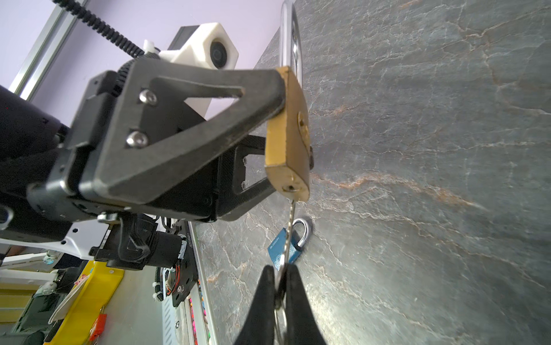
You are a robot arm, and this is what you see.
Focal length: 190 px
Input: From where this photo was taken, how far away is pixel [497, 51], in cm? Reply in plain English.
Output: The distance between the lens and pixel [497, 51] is 17.8 centimetres.
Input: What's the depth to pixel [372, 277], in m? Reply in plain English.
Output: Looking through the camera, pixel [372, 277] is about 0.173 metres away.
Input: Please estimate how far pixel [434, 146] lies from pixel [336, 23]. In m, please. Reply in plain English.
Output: The distance from pixel [434, 146] to pixel [336, 23] is 0.323 metres.
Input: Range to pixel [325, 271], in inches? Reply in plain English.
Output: The depth of pixel [325, 271] is 8.0 inches.
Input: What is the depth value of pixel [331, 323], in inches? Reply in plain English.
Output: From the lens, pixel [331, 323] is about 7.1 inches away.
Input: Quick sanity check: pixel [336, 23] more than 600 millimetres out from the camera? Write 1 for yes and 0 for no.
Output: 0
